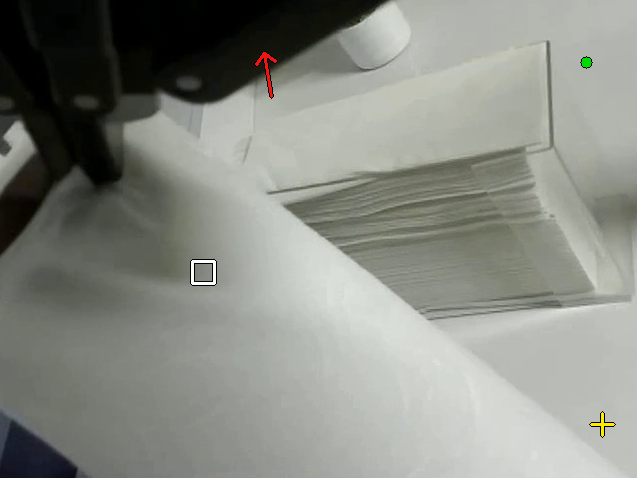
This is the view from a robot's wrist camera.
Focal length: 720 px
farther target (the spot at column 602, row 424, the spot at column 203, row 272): The spot at column 602, row 424
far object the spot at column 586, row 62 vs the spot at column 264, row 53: The spot at column 586, row 62
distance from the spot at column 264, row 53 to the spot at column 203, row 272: 67 mm
